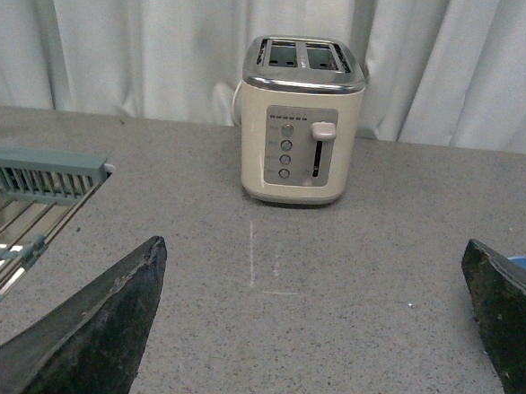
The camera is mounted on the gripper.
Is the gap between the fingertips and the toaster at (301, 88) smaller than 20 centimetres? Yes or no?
No.
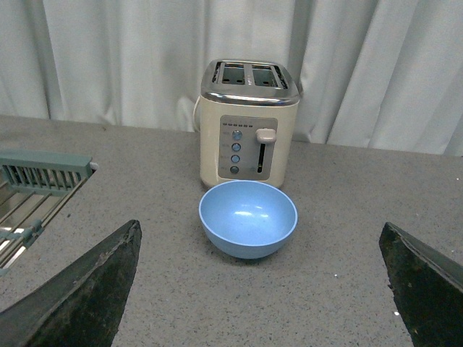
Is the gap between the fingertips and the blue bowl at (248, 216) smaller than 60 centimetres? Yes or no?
Yes.
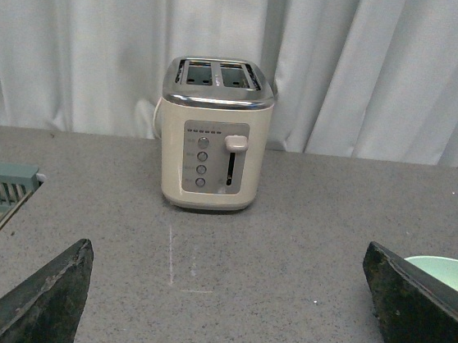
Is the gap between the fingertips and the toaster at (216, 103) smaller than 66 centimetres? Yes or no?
Yes.
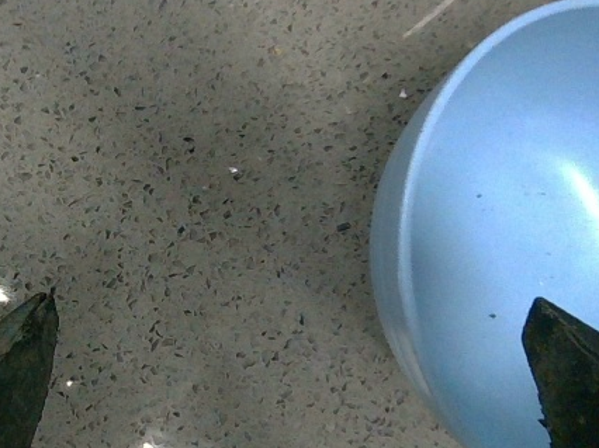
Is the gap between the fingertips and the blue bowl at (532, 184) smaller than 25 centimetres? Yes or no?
Yes.
